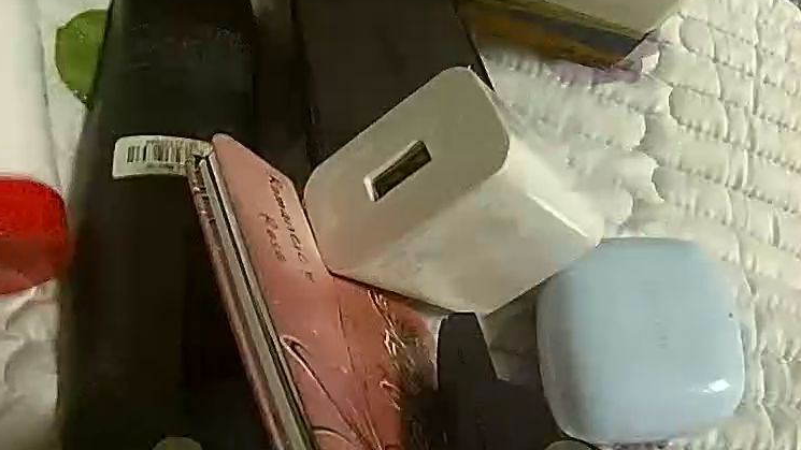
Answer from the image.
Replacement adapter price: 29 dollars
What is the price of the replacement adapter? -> The replacement adapter costs 29 dollars.
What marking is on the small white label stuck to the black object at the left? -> A barcode
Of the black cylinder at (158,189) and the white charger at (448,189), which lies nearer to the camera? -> Looks like the white charger.
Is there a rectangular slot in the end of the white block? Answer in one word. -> Yes
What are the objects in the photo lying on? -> They are lying on a white quilted fabric.
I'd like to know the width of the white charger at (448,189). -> Around 3.6 cm, I'd say.
